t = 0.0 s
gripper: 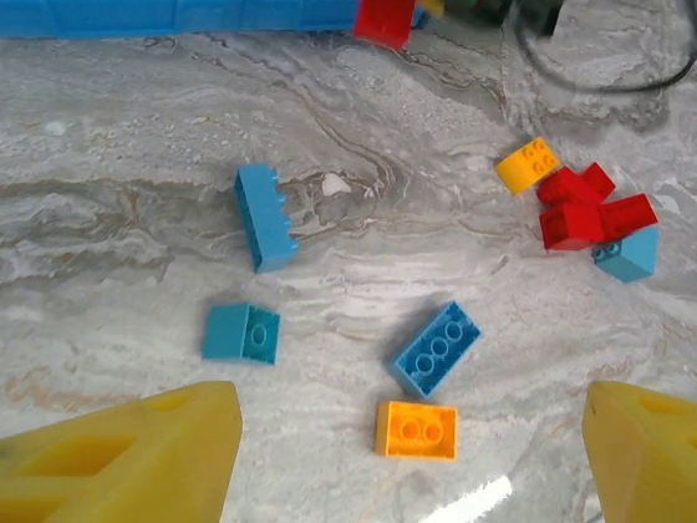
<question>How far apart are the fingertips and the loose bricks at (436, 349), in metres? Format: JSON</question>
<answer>{"answer_m": 0.250}</answer>
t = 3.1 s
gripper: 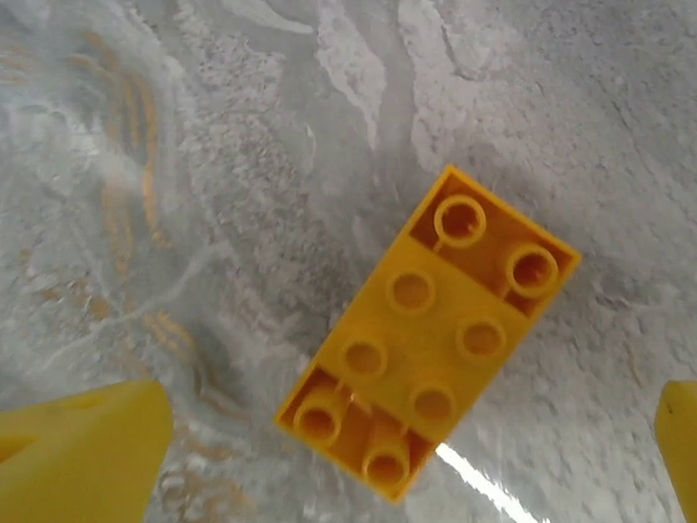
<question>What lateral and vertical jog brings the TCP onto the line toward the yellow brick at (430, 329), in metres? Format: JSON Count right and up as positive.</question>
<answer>{"right_m": 0.004, "up_m": 0.013}</answer>
